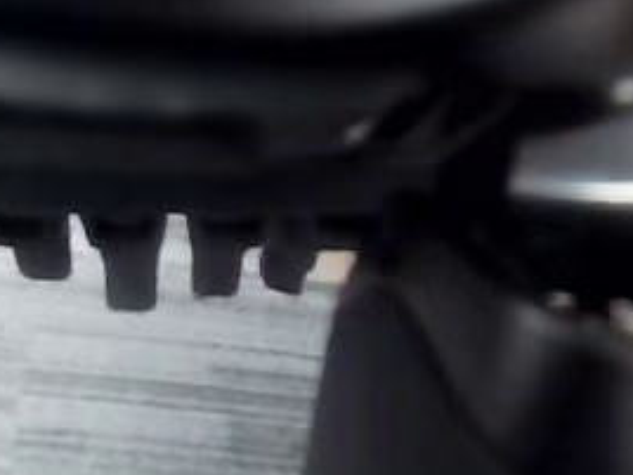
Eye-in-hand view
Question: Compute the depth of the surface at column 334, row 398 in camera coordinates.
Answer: 2.9 inches

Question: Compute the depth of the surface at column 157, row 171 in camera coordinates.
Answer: 2.4 inches

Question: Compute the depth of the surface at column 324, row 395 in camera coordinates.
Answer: 3.0 inches

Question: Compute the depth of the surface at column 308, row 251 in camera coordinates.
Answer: 3.7 inches

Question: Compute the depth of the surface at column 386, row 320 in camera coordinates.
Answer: 2.7 inches

